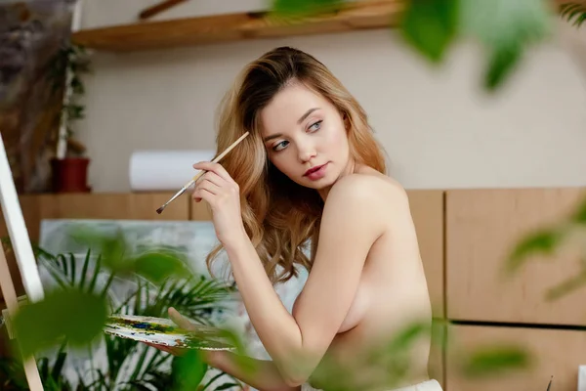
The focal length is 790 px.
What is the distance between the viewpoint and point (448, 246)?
239 centimetres

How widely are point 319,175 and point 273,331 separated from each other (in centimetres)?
32

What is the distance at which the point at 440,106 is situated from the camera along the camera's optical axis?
2.73 meters

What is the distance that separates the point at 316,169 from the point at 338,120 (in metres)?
0.09

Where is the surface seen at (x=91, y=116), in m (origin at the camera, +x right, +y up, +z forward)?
(-0.84, 0.33, 3.28)

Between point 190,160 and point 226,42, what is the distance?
0.59 metres

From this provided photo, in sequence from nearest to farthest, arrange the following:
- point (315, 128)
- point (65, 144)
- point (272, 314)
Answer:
point (272, 314) < point (315, 128) < point (65, 144)

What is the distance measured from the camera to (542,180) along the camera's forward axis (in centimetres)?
261

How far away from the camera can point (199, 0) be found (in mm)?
3072

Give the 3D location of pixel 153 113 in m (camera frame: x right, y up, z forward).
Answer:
(-0.56, 0.33, 3.18)

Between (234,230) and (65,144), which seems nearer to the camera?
(234,230)

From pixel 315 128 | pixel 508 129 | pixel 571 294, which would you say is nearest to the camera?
pixel 315 128

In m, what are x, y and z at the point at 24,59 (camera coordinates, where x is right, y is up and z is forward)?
(-1.07, 0.54, 3.15)

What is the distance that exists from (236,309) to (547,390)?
37.6 inches

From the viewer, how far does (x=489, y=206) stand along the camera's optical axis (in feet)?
7.72

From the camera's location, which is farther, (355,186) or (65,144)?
(65,144)

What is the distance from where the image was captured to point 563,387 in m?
2.24

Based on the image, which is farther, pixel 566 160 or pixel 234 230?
pixel 566 160

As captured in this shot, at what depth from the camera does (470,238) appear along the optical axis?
7.76 ft

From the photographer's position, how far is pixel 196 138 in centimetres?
311

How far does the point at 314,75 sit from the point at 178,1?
6.04 feet

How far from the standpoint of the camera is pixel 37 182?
319 centimetres

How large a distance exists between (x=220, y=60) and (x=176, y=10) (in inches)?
10.5
